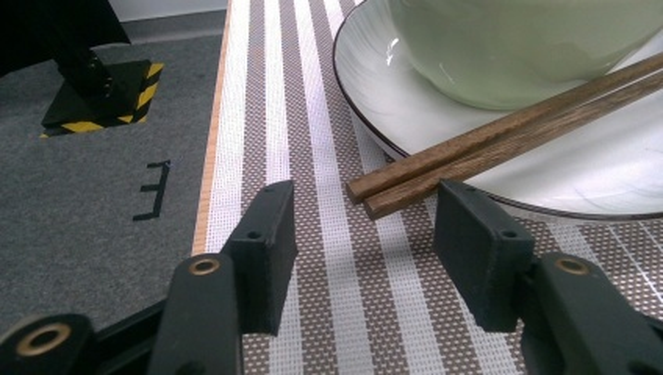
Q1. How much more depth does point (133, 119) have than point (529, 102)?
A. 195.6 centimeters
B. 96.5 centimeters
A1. B

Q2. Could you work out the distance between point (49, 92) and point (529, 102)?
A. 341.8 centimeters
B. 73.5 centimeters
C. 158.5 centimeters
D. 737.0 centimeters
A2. C

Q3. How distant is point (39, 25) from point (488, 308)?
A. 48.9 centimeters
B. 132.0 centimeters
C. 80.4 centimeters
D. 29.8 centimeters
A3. B

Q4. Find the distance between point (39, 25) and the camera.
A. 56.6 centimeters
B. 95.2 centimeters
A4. B

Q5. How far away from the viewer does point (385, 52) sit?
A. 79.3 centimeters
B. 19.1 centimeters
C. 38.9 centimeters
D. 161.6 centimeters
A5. B

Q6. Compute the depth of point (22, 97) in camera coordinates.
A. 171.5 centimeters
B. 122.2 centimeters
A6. B

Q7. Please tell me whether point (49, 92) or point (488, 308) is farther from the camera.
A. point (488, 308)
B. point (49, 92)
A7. B

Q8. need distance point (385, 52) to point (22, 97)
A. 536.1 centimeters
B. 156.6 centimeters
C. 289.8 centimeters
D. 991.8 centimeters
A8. B

